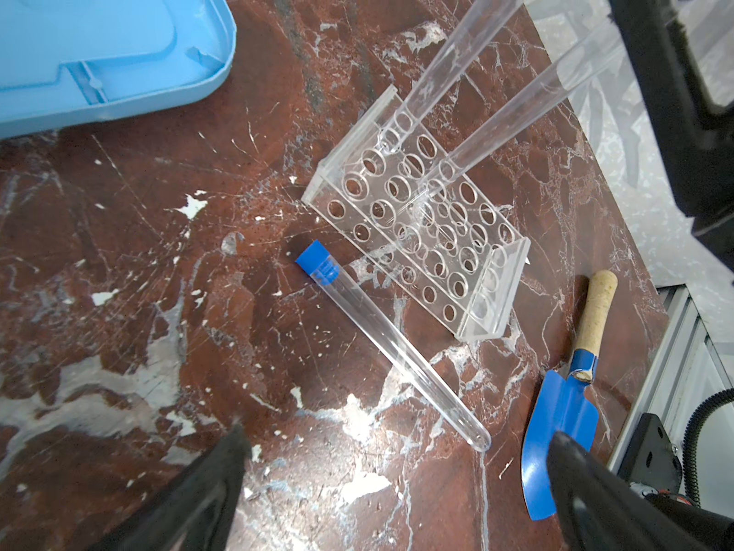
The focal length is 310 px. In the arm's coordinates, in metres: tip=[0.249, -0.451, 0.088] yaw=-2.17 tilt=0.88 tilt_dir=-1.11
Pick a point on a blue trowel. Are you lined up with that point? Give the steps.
Blue trowel: at (562, 410)
Where the gripper would land if lowered straight down: (316, 419)
Offset right in the picture: about 0.191 m
Offset up in the picture: about -0.008 m (measured in the arm's xy plane; from this camera angle, the point appears above the landing spot)
Picture right, in the arm's axes = (cos(yaw), sin(yaw)) = (cos(-2.17), sin(-2.17)) = (-0.564, -0.826)
Picture up, in the arm's axes = (-sin(yaw), cos(yaw)) = (0.826, -0.564)
Move = offset right * picture right + offset up * picture up = 0.191 * (-0.564, -0.826) + (-0.008) * (0.826, -0.564) = (-0.114, -0.153) m
Goal = tip + move = (0.249, -0.451) + (-0.114, -0.153) = (0.135, -0.604) m
Length of the move = sqrt((-0.114)^2 + (-0.153)^2) = 0.191 m
Lined up (within 0.02 m)? 0.191 >= 0.02, so no
